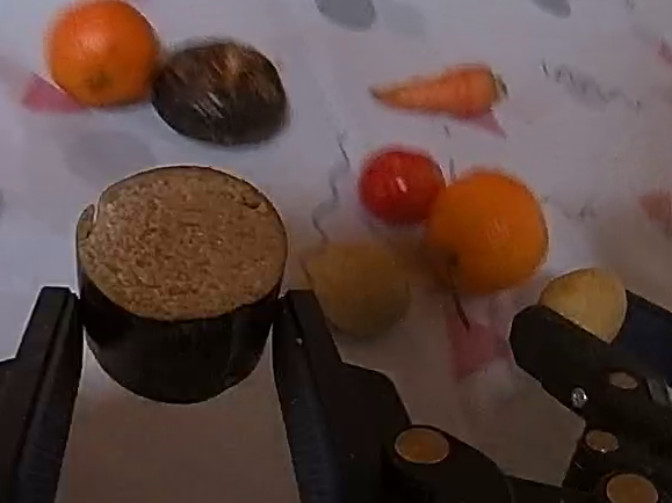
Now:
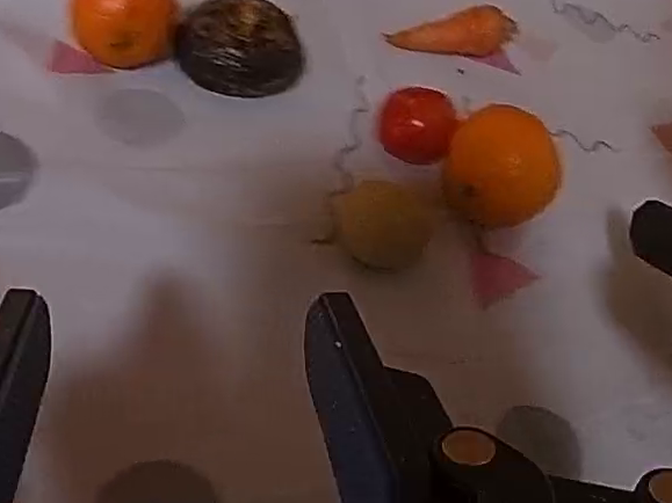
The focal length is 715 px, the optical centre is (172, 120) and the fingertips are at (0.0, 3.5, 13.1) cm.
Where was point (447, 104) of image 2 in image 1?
[432, 166]
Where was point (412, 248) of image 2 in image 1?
[389, 314]
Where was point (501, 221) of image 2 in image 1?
[482, 289]
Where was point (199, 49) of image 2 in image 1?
[178, 94]
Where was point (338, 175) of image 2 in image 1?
[315, 233]
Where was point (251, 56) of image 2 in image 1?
[232, 104]
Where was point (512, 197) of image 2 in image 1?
[494, 265]
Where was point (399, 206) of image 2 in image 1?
[378, 270]
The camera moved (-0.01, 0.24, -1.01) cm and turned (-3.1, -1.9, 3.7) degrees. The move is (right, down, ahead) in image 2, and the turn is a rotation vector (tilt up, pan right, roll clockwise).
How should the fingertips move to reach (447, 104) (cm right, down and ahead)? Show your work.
Same point in image 1: (432, 166)
Lens distortion: too large to triangulate
Estimated depth ≈ 23.5 cm
Right of the camera ≈ 9.5 cm
Down from the camera ≈ -0.5 cm
From the fingertips = (right, down, depth) - fingertips = (9.5, -0.5, 23.5) - (0.0, 3.5, 13.1) = (9.5, -4.0, 10.4) cm
If I closed now, would that point be between the fingertips? no
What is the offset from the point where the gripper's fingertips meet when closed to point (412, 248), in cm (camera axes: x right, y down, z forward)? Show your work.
Same point in image 1: (389, 314)
Lens distortion: too large to triangulate
Estimated depth ≈ 19.9 cm
Right of the camera ≈ 7.0 cm
Down from the camera ≈ 3.8 cm
From the fingertips = (right, down, depth) - fingertips = (7.0, 3.8, 19.9) - (0.0, 3.5, 13.1) = (7.0, 0.3, 6.8) cm
If I closed now, would that point be between the fingertips? no
